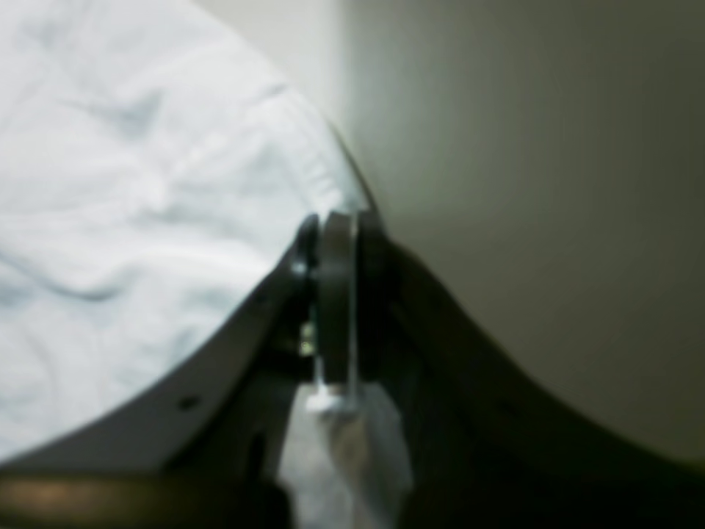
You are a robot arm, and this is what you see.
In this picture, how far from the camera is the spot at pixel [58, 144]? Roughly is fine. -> About 0.16 m
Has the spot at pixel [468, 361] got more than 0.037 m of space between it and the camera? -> Yes
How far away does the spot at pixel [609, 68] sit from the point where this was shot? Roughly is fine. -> About 0.11 m
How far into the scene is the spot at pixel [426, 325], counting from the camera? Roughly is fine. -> About 0.08 m
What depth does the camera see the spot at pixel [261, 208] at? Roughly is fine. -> About 0.13 m
